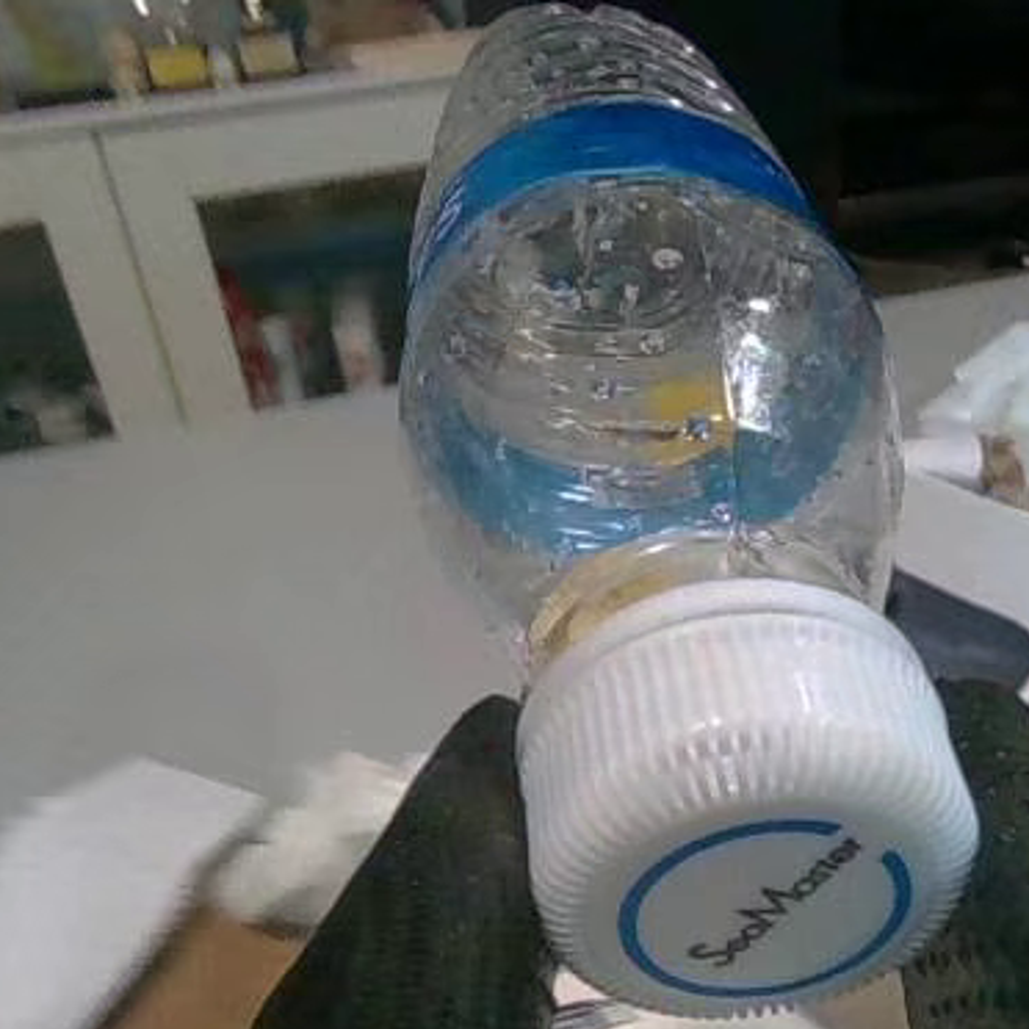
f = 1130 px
Give your best guess for how wide the white cap seen at x=748, y=809 is.
0.027 metres
Distance from the bottle seen at x=651, y=416 to the white cap seen at x=748, y=809?
0.047 metres
Along the viewing direction, how far away is the bottle seen at x=651, y=416?
0.101 metres
How far is the white cap seen at x=748, y=809 from where the picture was taken?
0.066 metres
